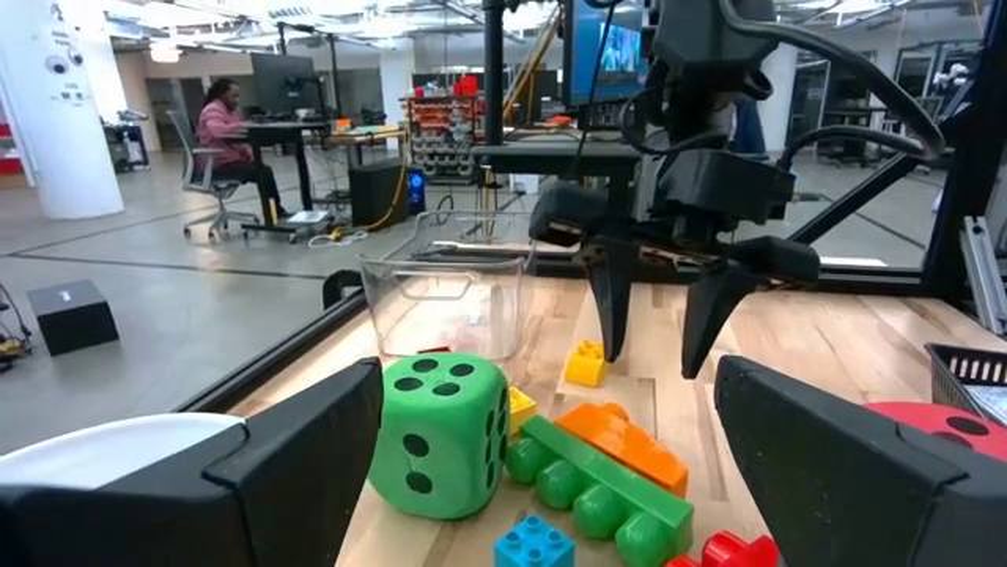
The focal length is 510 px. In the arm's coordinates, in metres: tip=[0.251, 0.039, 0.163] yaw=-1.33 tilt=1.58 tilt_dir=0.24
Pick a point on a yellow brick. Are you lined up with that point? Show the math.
Yellow brick: at (586, 366)
Where the gripper would land if lowered vertically: below the picture
Gap right in the picture ≈ 0.056 m
Gap up in the picture ≈ 0.326 m
Picture right, in the arm's axes = (cos(yaw), sin(yaw)) = (cos(-1.33), sin(-1.33)) = (0.238, -0.971)
Picture up, in the arm's axes = (-sin(yaw), cos(yaw)) = (0.971, 0.238)
Move = gap right * picture right + gap up * picture up = 0.056 * (0.238, -0.971) + 0.326 * (0.971, 0.238) = (0.330, 0.023) m
Target = tip + move = (0.251, 0.039) + (0.330, 0.023) = (0.581, 0.062) m
Distance to move = sqrt(0.330^2 + 0.023^2) = 0.331 m
Lined up (within 0.02 m)? 0.331 >= 0.02, so no
